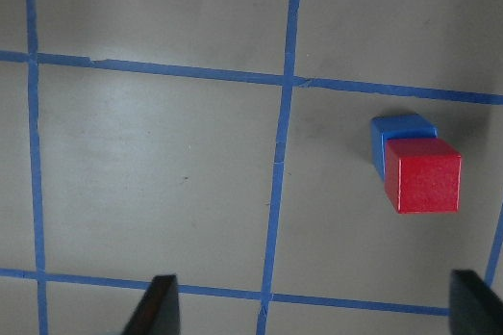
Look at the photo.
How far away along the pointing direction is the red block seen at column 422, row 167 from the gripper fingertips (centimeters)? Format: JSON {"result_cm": 18.7}
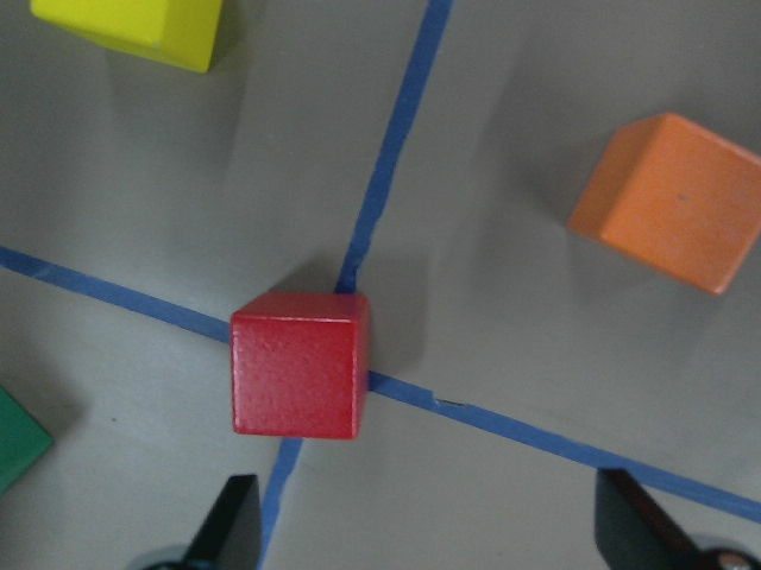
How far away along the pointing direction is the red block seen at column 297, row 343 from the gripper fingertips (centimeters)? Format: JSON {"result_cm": 5.0}
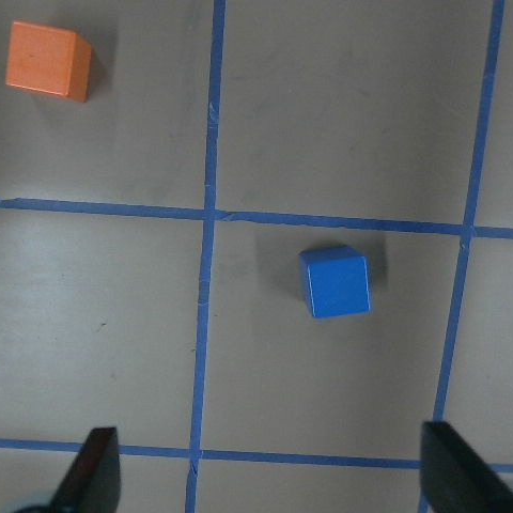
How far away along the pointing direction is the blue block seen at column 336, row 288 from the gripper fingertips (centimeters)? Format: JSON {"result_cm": 25.3}
